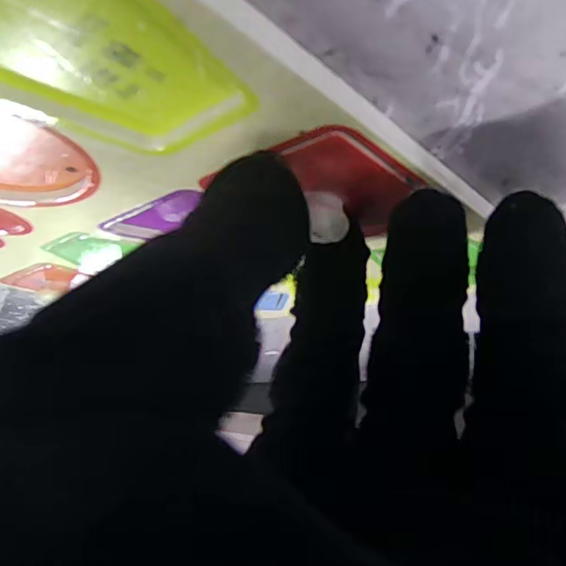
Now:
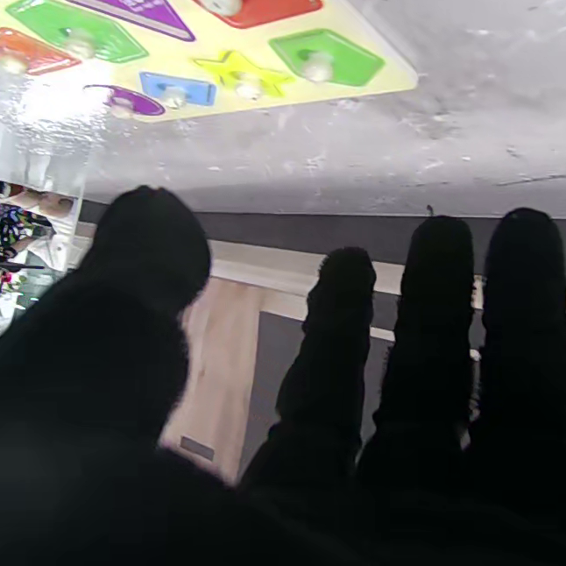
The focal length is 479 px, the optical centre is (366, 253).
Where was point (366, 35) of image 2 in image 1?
hidden
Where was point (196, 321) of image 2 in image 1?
hidden
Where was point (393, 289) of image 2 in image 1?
hidden
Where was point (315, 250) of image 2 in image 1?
hidden
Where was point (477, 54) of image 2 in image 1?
out of view
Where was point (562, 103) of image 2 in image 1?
out of view
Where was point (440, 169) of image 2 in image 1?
hidden
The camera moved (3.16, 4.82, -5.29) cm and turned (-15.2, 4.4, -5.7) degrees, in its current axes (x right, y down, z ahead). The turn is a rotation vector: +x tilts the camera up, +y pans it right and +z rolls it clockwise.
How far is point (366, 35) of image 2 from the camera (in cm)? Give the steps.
Match in image 1: hidden, so can't triangulate
Depth by eye ~ 19.3 cm
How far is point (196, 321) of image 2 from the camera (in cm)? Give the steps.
Match in image 1: hidden, so can't triangulate
Depth by eye ~ 81.4 cm
